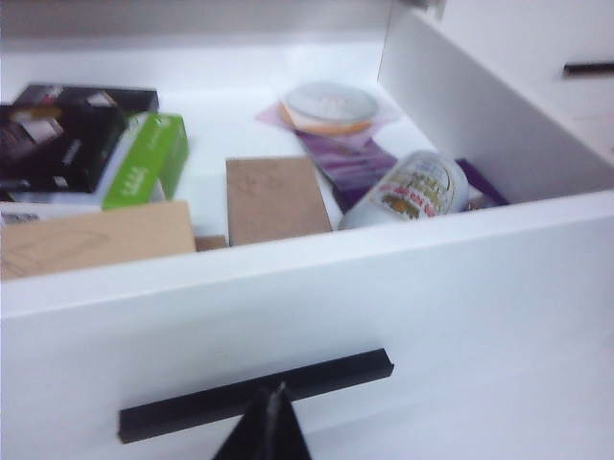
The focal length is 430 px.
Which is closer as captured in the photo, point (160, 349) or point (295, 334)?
point (160, 349)

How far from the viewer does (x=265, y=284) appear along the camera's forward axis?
178mm

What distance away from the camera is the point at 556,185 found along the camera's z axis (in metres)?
0.36

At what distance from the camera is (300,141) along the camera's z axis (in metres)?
0.49

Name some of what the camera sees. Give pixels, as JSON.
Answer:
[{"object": "handle", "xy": [254, 395]}]

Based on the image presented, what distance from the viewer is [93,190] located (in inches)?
13.24

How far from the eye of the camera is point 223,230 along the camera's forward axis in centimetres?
38.3

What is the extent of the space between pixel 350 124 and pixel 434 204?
25.1 cm

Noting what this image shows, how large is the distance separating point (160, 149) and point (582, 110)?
0.67m

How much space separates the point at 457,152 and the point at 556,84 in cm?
30.7

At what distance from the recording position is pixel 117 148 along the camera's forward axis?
1.241ft

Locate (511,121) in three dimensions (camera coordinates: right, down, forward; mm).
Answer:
(178, -100, 396)

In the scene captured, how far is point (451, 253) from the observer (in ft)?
0.67

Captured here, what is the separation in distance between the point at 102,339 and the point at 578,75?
737 millimetres

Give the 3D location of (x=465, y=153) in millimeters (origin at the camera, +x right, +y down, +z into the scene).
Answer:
(160, -82, 464)

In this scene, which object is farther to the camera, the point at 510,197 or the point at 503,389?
the point at 510,197

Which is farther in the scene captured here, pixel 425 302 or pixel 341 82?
pixel 341 82

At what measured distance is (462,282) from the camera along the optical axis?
0.732ft
